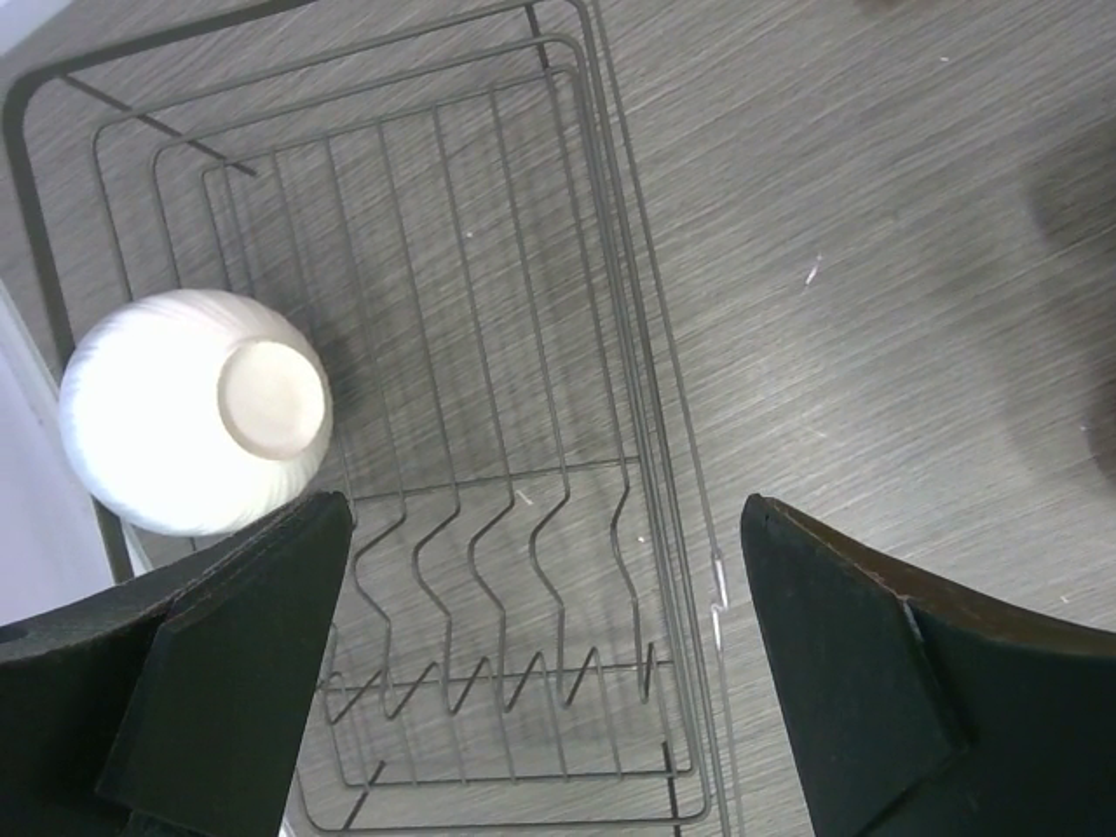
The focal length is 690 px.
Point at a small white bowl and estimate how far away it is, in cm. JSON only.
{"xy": [192, 408], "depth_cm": 27.4}
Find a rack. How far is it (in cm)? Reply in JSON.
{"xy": [523, 332], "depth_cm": 36.6}
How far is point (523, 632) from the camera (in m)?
0.388
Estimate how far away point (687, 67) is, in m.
0.333
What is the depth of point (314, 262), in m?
0.382
